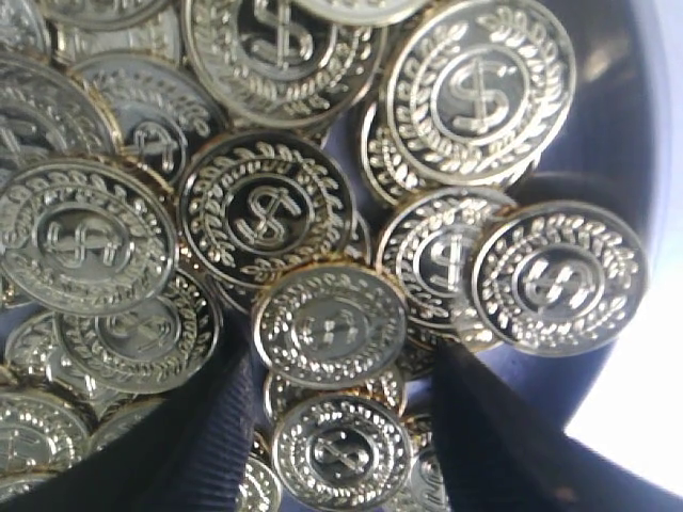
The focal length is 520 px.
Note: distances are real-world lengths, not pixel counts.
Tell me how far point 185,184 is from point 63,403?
2.22 inches

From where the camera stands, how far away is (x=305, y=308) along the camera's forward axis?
0.340 feet

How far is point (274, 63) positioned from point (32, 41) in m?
0.038

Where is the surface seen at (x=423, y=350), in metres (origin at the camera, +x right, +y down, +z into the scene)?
(0.018, 0.025, 0.114)

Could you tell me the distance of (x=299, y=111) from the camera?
9.1 centimetres

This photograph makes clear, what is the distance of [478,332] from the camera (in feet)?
0.368

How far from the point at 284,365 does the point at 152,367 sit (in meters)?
0.027

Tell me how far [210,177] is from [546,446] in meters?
0.069

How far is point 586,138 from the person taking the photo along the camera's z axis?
0.100m

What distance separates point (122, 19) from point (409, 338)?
0.079 metres

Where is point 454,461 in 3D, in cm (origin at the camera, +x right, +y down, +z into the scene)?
(2.2, 4.3, 10.1)

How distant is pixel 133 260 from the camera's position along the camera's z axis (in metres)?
0.098

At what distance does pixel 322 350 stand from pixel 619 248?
6.1cm

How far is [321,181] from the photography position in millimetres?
95

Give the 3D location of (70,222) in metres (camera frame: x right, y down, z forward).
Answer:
(-0.048, -0.002, 0.094)

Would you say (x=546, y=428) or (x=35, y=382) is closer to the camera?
(x=546, y=428)

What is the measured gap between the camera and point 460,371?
0.329 feet

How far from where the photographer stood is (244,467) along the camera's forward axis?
0.111 meters

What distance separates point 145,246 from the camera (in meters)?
0.097

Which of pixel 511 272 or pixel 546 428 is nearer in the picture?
pixel 546 428
